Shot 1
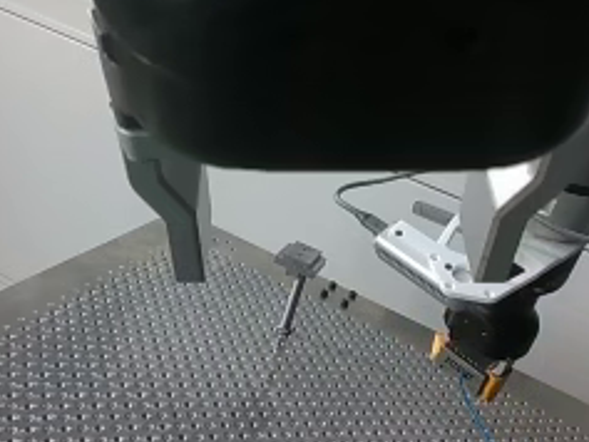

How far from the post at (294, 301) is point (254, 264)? 0.5 feet
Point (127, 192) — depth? 5.6 feet
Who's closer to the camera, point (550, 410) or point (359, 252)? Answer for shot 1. Point (550, 410)
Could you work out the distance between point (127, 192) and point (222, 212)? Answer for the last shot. 0.8 feet
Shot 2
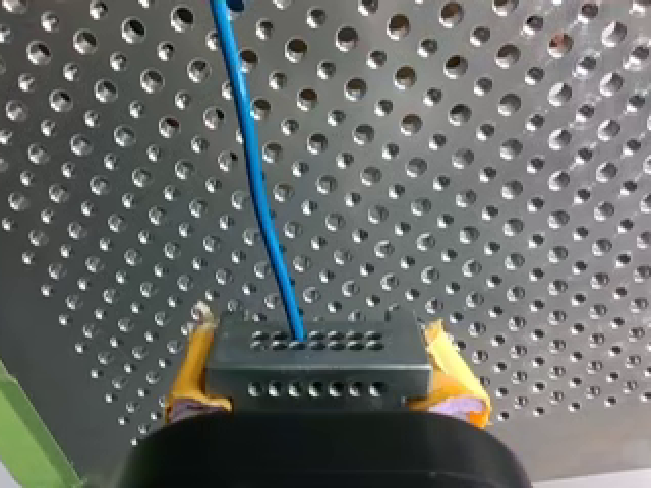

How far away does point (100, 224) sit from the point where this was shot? 0.9 feet
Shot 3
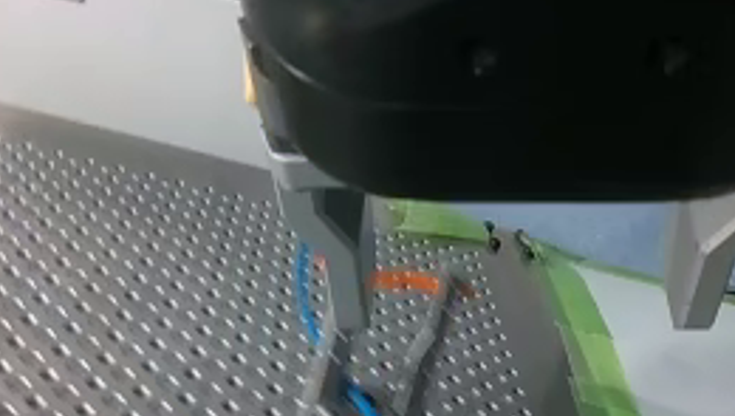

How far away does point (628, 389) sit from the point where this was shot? 1.7 feet
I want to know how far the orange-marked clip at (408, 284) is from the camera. 1.9 feet
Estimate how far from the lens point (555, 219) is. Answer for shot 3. 2.5 feet
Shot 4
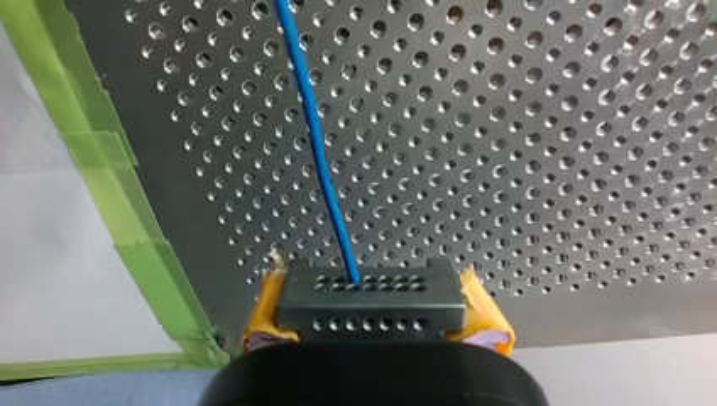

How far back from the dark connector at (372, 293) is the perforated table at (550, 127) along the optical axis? 0.6 feet
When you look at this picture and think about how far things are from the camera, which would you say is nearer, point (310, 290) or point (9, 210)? Point (310, 290)
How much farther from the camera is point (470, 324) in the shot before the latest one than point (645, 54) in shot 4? 0.9 feet
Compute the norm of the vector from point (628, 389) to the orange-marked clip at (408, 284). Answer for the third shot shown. 0.5 feet
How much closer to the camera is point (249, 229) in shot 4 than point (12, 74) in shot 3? 2.5 feet
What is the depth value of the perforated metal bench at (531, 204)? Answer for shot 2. 0.9 feet
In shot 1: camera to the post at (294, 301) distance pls 2.8 feet
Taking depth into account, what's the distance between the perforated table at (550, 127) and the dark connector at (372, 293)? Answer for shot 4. 0.8 feet
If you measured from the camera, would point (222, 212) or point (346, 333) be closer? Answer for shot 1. Point (346, 333)
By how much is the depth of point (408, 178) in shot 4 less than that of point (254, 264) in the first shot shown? 2.1 feet
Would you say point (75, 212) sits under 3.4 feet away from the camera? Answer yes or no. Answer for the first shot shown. No
